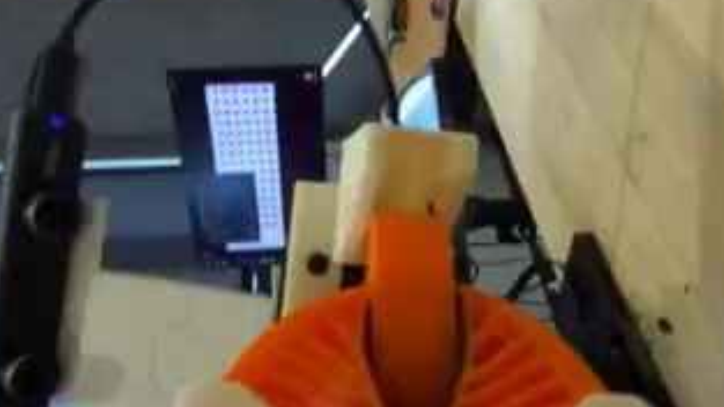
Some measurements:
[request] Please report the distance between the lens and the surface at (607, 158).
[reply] about 49.9 centimetres
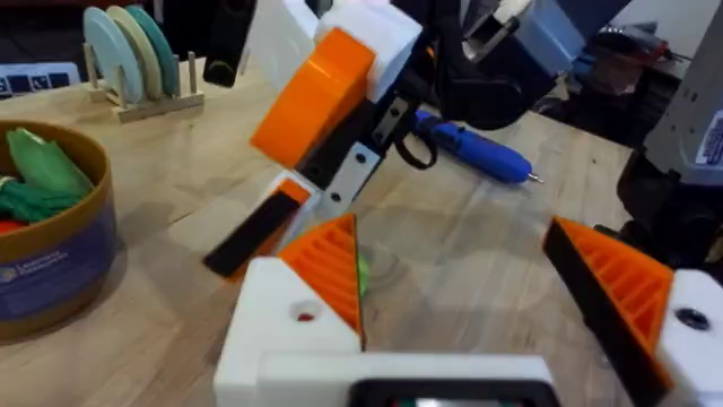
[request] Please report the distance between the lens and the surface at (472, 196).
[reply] about 55.6 centimetres
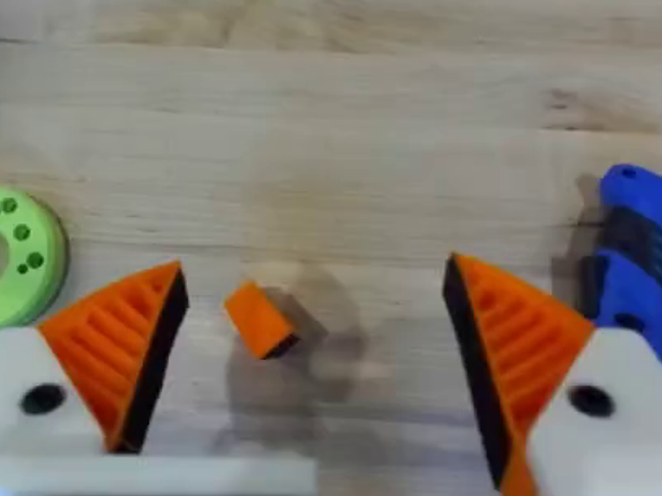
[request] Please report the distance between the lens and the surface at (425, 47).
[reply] about 38.6 centimetres
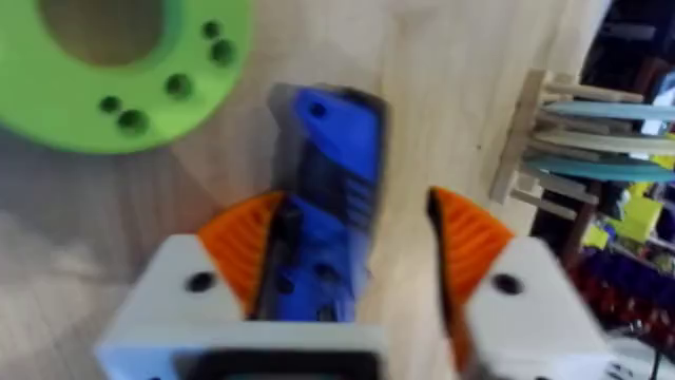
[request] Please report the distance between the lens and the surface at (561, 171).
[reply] about 32.2 centimetres
